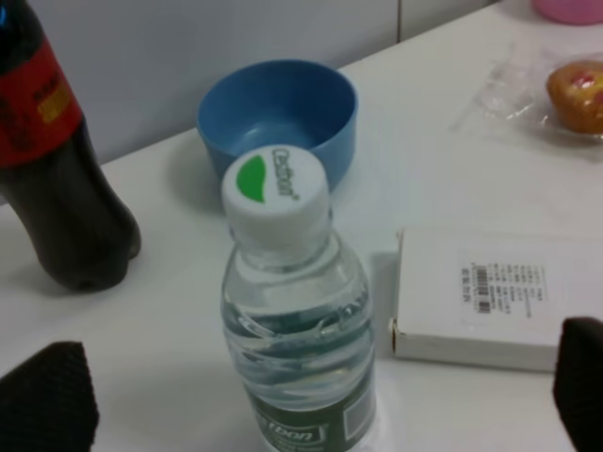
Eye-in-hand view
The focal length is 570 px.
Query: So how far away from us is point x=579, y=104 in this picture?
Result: 46.5 cm.
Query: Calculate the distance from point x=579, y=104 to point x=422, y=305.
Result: 24.2 cm.
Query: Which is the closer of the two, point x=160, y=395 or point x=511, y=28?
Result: Point x=160, y=395.
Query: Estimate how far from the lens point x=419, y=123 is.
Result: 53.2 cm.
